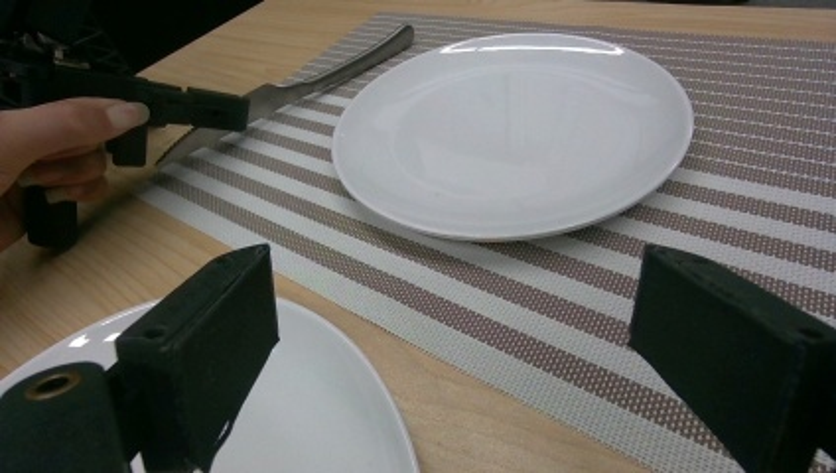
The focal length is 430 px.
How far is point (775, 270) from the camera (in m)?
0.173
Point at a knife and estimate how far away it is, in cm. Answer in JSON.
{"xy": [271, 95], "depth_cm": 32.0}
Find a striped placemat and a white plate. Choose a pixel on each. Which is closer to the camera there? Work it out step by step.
Striped placemat: at (515, 310), depth ≈ 18.3 cm
White plate: at (515, 133), depth ≈ 25.9 cm
Depths: 18.3 < 25.9
Closer: striped placemat
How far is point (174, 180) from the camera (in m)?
0.300
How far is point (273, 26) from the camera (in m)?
0.475
